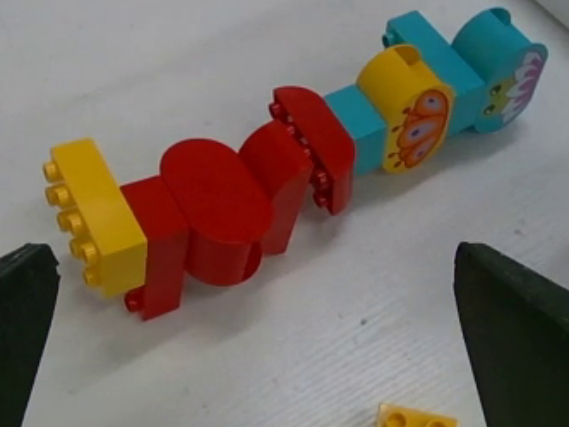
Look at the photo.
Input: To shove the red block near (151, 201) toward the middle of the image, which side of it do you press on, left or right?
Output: left
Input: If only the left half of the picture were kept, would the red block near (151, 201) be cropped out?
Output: no
